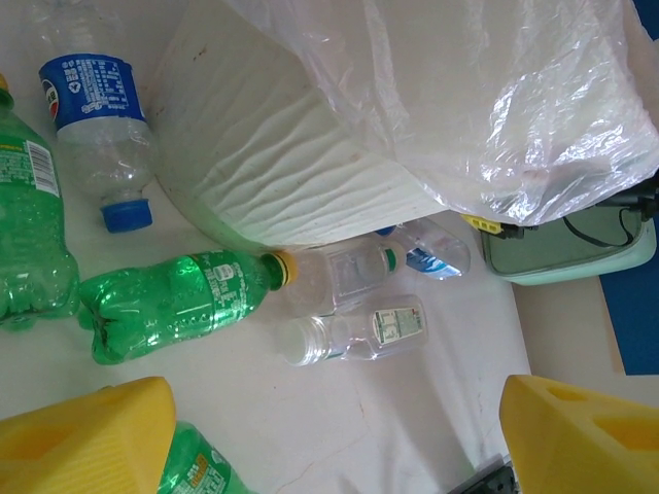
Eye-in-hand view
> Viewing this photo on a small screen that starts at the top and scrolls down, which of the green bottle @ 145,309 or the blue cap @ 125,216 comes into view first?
The blue cap.
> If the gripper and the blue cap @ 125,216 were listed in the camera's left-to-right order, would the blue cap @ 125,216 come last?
No.
